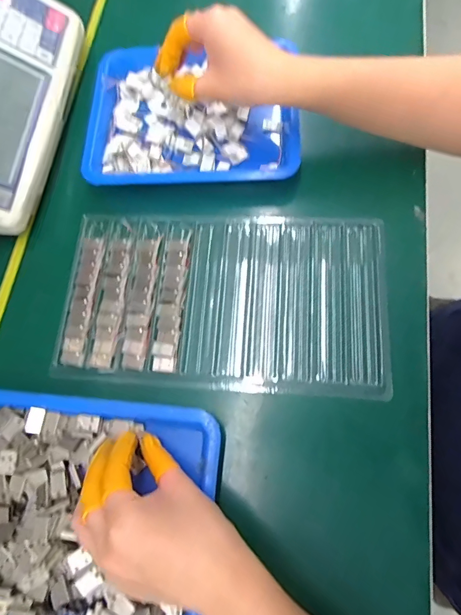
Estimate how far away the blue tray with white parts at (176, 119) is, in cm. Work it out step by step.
Opposite edges: (89, 115), (298, 115)
Physical span ≈ 22.0 cm
Apparent span = 298 - 89 = 209 px
Focal length ≈ 380 px
Distance = focal length × physical span / apparent span = 380 × 22.0 / 209 = 40.0 cm
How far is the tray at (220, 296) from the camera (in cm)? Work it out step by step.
Opposite edges: (65, 298), (387, 313)
Physical span ≈ 29.4 cm
Apparent span = √((387 - 65)² + (313 - 298)²) = 322 px
Distance = focal length × physical span / apparent span = 380 × 29.4 / 322 = 34.7 cm
